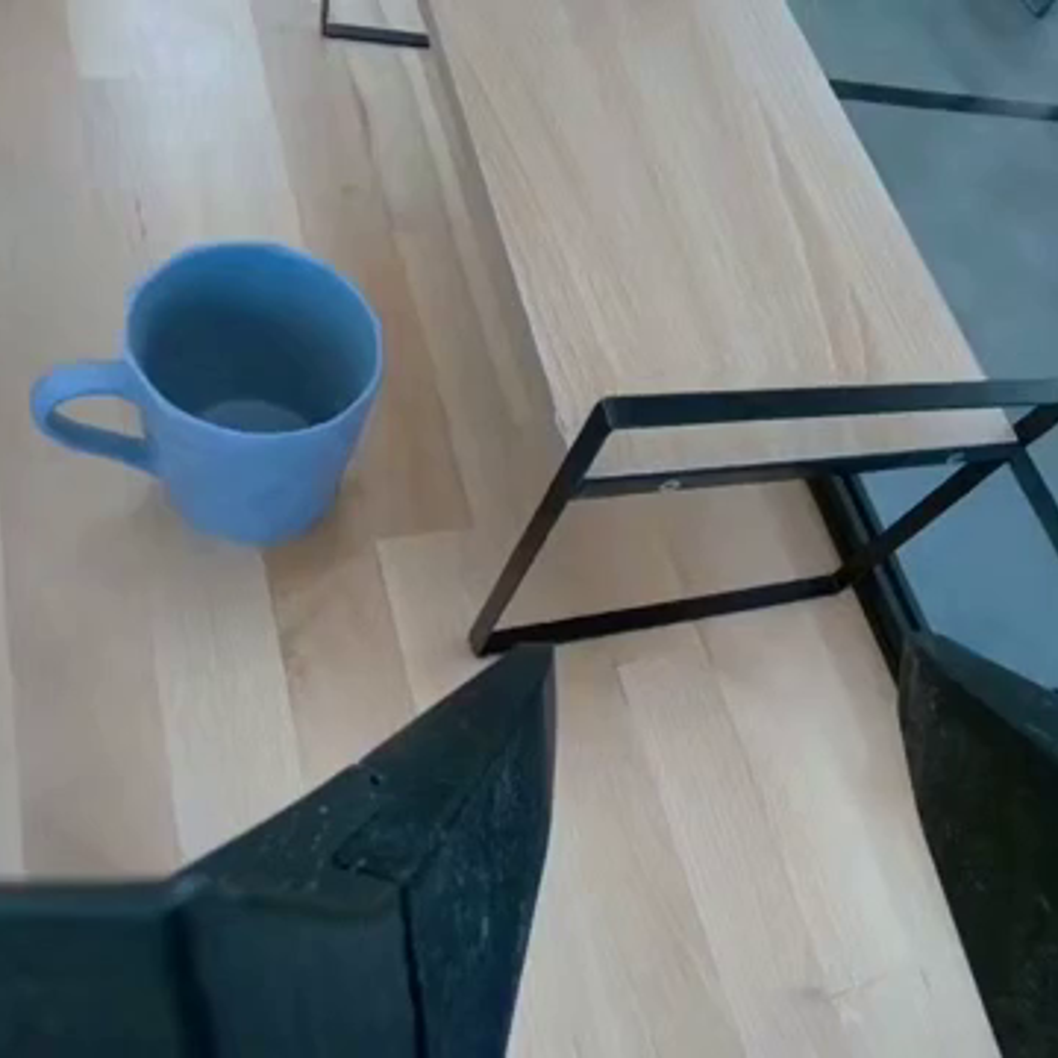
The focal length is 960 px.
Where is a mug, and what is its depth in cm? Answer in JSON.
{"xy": [245, 371], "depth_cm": 40.4}
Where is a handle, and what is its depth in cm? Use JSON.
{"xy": [101, 377], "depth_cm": 32.3}
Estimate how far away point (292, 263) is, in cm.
35.9
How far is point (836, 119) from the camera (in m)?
0.457
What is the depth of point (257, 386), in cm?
41.3
